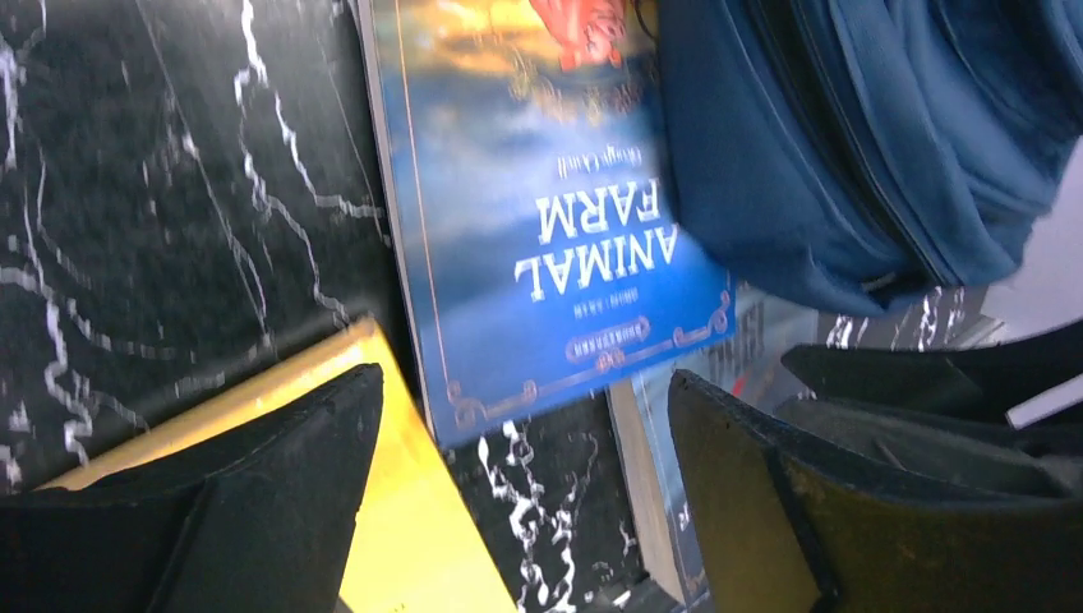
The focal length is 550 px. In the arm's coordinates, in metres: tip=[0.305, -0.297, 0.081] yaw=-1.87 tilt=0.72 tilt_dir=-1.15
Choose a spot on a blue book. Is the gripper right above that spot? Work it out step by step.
Blue book: pixel (566, 293)
Spot straight below the gripper: (461, 328)
Error right in the image ≈ 0.041 m
Error up in the image ≈ 0.003 m
Image right, in the arm's axes = (cos(yaw), sin(yaw)) = (cos(-1.87), sin(-1.87)) = (-0.295, -0.956)
Image up, in the arm's axes = (-sin(yaw), cos(yaw)) = (0.956, -0.295)
Move = error right * image right + error up * image up = 0.041 * (-0.295, -0.956) + 0.003 * (0.956, -0.295) = (-0.009, -0.040) m
New position = tip + move = (0.305, -0.297) + (-0.009, -0.040) = (0.296, -0.337) m
Distance to move = sqrt((-0.009)^2 + (-0.040)^2) = 0.041 m
Lined up (within 0.02 m)? 0.041 >= 0.02, so no
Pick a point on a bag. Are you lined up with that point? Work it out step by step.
Bag: pixel (874, 120)
Spot straight below the gripper: (461, 328)
Error right in the image ≈ 0.101 m
Error up in the image ≈ 0.064 m
Image right, in the arm's axes = (cos(yaw), sin(yaw)) = (cos(-1.87), sin(-1.87)) = (-0.295, -0.956)
Image up, in the arm's axes = (-sin(yaw), cos(yaw)) = (0.956, -0.295)
Move = error right * image right + error up * image up = 0.101 * (-0.295, -0.956) + 0.064 * (0.956, -0.295) = (0.031, -0.115) m
New position = tip + move = (0.305, -0.297) + (0.031, -0.115) = (0.336, -0.412) m
Distance to move = sqrt(0.031^2 + (-0.115)^2) = 0.119 m
Lined up (within 0.02 m)? 0.119 >= 0.02, so no
